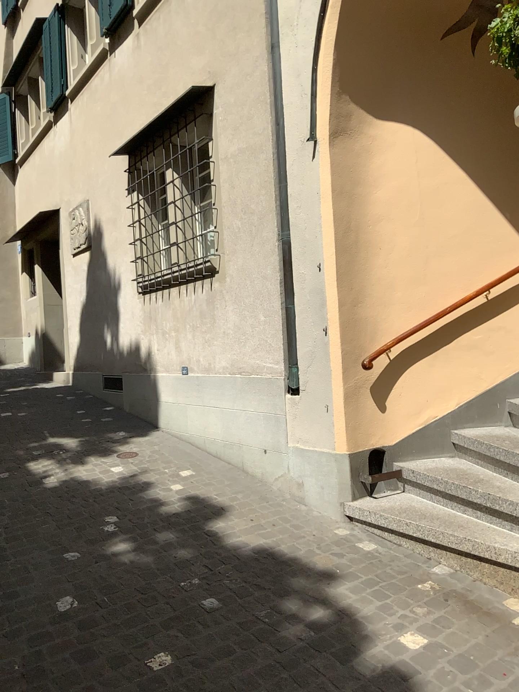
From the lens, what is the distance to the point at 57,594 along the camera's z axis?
9.25ft

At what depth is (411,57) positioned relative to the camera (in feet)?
12.7

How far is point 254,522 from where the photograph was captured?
141 inches

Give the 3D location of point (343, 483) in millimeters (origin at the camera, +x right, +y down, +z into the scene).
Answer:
(532, 899, 3711)

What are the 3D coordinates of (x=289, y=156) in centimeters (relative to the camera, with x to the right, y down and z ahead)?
(19, -126, 390)

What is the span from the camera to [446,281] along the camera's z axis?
3910mm

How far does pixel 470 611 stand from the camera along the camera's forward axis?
2600mm

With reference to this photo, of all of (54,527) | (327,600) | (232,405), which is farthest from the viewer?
(232,405)

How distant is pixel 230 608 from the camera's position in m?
2.69

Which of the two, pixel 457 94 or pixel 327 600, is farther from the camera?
pixel 457 94

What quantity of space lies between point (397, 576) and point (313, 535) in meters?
0.62

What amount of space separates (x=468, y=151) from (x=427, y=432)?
6.33 feet

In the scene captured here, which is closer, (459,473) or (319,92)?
(459,473)

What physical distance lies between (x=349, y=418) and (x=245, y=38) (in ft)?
9.46

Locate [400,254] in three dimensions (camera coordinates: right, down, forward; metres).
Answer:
(0.94, -0.60, 3.87)

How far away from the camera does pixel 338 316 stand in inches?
145

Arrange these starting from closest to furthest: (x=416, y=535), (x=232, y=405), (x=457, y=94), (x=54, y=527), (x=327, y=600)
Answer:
(x=327, y=600) → (x=416, y=535) → (x=54, y=527) → (x=457, y=94) → (x=232, y=405)

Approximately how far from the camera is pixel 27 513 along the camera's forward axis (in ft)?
12.3

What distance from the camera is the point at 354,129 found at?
149 inches

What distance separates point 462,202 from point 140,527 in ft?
9.80

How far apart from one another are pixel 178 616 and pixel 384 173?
2.93 m

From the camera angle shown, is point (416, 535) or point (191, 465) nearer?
point (416, 535)

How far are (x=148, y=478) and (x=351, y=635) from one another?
2.27m
